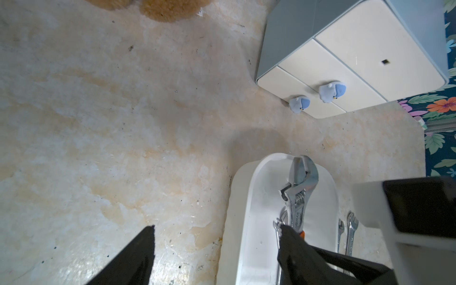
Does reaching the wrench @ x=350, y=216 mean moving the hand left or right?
right

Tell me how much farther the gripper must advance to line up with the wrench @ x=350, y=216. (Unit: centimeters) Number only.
18

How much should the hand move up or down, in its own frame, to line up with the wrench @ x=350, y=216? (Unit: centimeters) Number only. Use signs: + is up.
-21

